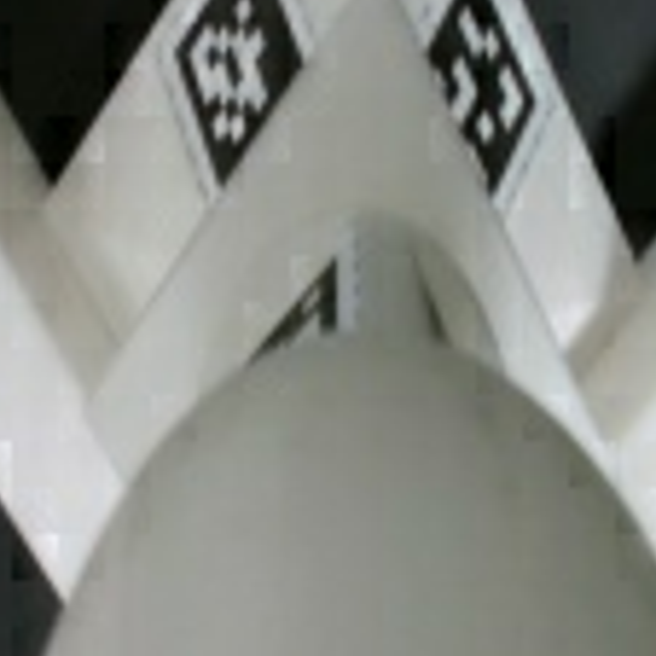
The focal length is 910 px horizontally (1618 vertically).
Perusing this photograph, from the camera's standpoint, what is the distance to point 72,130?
0.618 ft

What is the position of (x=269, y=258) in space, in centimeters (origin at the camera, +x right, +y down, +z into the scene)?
(-0.8, -0.5, 12.7)

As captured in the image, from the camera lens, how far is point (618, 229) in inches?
7.23

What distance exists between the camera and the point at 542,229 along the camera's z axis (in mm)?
175

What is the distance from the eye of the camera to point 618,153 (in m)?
0.19

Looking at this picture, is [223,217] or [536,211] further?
[536,211]

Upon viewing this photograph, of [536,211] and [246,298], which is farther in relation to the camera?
[536,211]

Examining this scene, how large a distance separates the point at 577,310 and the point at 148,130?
0.278 feet

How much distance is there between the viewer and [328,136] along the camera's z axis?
12.5 centimetres

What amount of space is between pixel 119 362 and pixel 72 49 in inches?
2.64

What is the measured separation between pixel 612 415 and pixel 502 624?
0.12 m

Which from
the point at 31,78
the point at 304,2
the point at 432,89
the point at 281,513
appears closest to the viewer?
the point at 281,513

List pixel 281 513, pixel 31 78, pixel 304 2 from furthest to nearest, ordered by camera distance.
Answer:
pixel 31 78 > pixel 304 2 > pixel 281 513

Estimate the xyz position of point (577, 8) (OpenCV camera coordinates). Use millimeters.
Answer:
(49, -35, 185)

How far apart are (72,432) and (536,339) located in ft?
0.28

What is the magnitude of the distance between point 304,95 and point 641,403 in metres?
0.08

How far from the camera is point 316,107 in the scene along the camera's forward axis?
0.406 feet

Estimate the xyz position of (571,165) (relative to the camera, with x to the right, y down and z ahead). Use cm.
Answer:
(4.7, -1.7, 17.8)

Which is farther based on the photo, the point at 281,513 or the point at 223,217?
the point at 223,217

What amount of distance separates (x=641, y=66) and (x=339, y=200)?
88mm

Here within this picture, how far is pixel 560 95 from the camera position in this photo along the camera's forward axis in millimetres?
178

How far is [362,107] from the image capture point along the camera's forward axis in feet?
0.41

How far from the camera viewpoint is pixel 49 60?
7.31 inches
